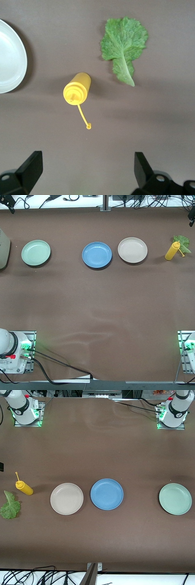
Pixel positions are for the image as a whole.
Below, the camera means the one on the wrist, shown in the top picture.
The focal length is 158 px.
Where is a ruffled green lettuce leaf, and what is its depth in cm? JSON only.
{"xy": [124, 41], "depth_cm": 39.1}
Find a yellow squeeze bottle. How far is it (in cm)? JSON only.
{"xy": [76, 88], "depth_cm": 30.0}
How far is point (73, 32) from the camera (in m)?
0.40
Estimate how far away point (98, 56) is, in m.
0.42
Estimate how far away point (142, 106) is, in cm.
46.6
